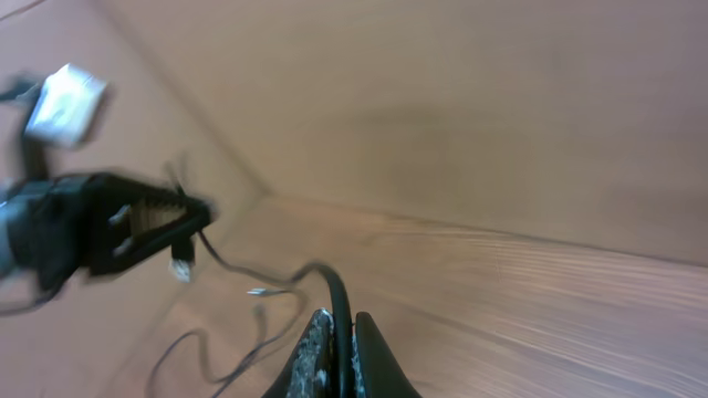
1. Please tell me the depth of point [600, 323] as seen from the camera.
Point [600, 323] sits about 0.422 meters away.
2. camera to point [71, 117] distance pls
It's about 0.206 meters away.
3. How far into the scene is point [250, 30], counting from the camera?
I'd say 0.549 meters.
